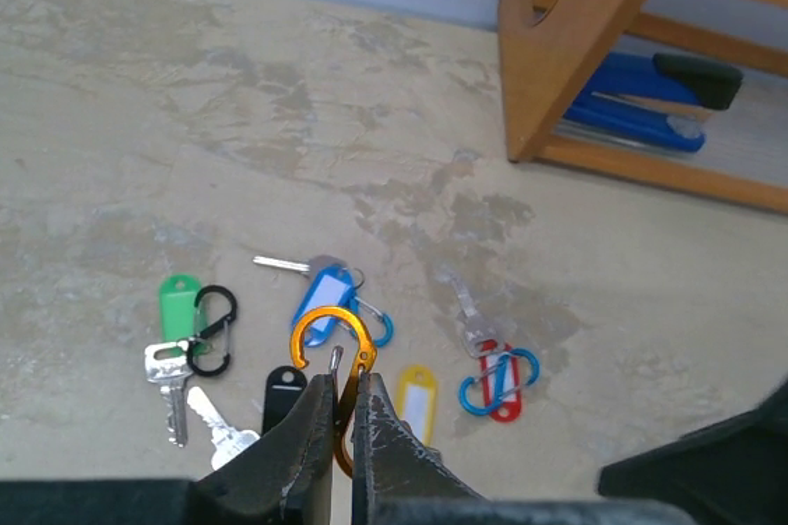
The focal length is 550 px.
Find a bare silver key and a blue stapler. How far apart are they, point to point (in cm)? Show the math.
Bare silver key: pixel (168, 372), depth: about 27.3 cm
Blue stapler: pixel (681, 78), depth: about 38.5 cm
Offset across the image: about 37.7 cm
Depth offset = 38.5 - 27.3 = 11.2 cm
Total distance = sqrt(offset across the image^2 + depth offset^2) = sqrt(37.7^2 + 11.2^2) = 39.3 cm
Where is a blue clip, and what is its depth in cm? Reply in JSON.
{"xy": [509, 355], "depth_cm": 31.4}
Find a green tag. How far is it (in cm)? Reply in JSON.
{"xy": [180, 323], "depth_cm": 28.3}
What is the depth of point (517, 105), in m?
0.386
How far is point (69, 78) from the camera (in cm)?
34.0
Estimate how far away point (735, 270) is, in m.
0.398
